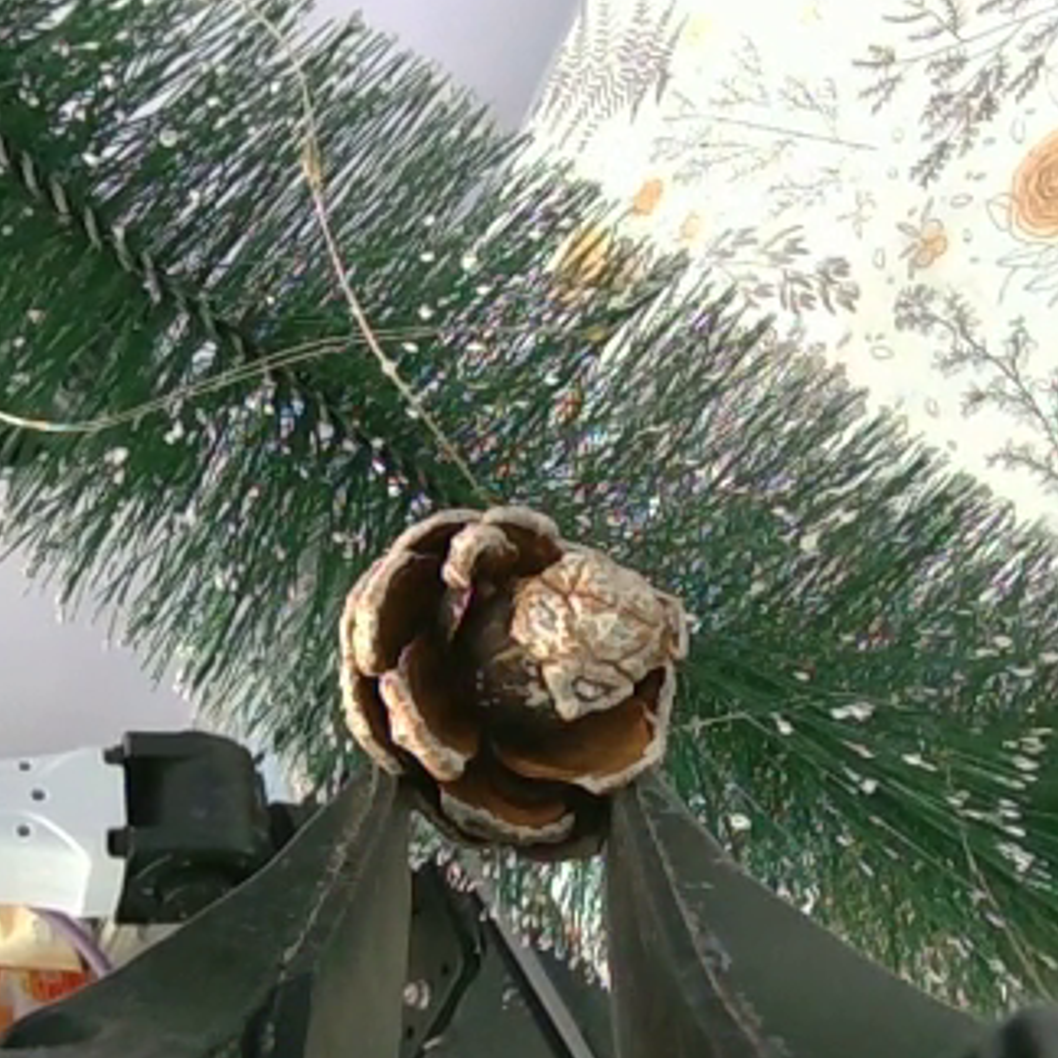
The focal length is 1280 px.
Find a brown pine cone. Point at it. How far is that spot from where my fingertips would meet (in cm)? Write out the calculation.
Where the fingertips would meet: at (500, 795), depth ≈ 14.9 cm
Brown pine cone: at (507, 654), depth ≈ 12.7 cm
Forward = object depth - fingertip depth = 12.7 - 14.9 = -2.2 cm
Right of the fingertips ≈ 0.1 cm
Down from the fingertips ≈ -1.7 cm
Distance = sqrt(forward^2 + right^2 + down^2) = sqrt((-2.2)^2 + 0.1^2 + (-1.7)^2) = 2.8 cm
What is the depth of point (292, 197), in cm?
17.0
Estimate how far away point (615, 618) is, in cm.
12.4
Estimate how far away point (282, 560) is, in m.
0.184
